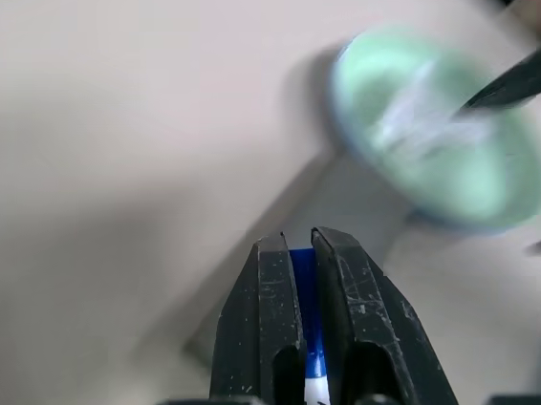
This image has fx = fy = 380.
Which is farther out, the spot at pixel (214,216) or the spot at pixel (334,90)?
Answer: The spot at pixel (334,90)
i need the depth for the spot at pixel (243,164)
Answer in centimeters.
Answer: About 22 cm
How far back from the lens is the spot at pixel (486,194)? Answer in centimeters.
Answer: About 28 cm
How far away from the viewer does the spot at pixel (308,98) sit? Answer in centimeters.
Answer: About 27 cm
